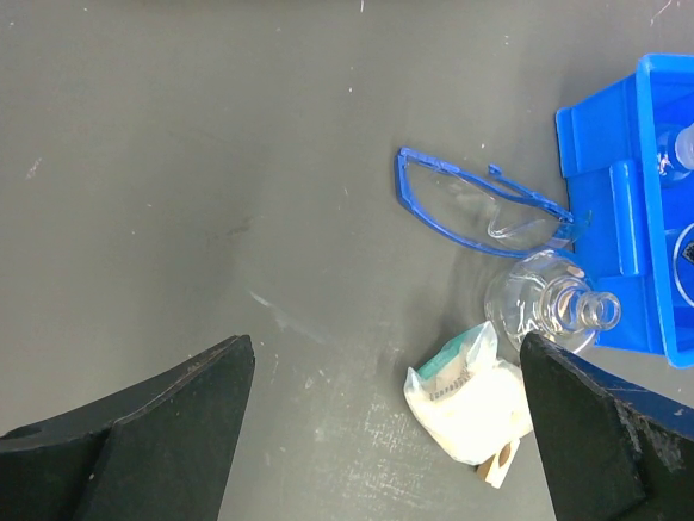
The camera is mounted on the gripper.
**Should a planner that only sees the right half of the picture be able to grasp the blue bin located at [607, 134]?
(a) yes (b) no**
(a) yes

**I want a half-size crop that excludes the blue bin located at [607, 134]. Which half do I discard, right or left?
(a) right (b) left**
(a) right

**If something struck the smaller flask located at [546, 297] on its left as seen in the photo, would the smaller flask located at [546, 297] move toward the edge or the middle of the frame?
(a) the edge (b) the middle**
(a) the edge

